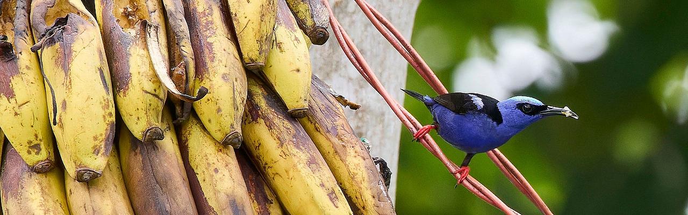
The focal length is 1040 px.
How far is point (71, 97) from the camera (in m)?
0.428
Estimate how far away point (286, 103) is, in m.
0.472
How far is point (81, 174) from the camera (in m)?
0.430
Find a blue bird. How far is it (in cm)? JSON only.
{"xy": [481, 121], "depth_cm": 68.1}
